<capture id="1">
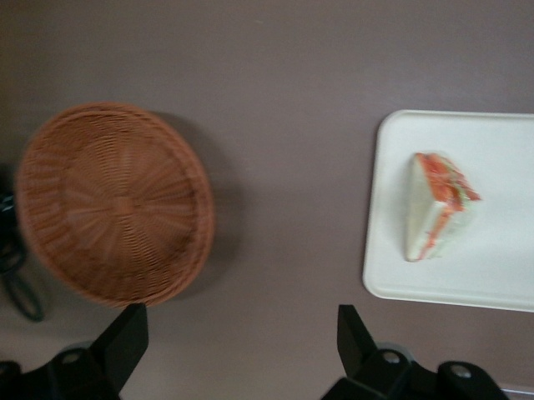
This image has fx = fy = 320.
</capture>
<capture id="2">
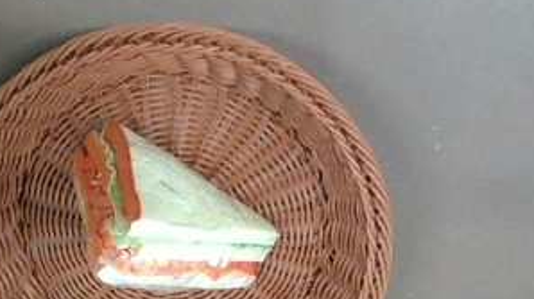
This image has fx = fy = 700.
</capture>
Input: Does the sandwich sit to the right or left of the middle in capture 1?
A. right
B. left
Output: A.
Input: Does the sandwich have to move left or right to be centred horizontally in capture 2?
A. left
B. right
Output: B.
